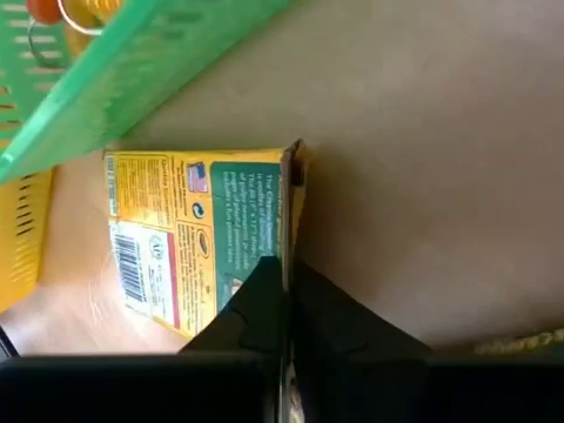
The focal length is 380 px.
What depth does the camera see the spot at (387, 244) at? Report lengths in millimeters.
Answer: 107 mm.
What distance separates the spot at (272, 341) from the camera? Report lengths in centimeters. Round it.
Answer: 6 cm.
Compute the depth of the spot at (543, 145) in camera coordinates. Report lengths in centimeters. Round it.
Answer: 8 cm.
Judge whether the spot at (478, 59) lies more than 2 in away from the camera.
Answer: Yes.
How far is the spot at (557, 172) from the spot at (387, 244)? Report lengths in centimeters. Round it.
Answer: 4 cm.
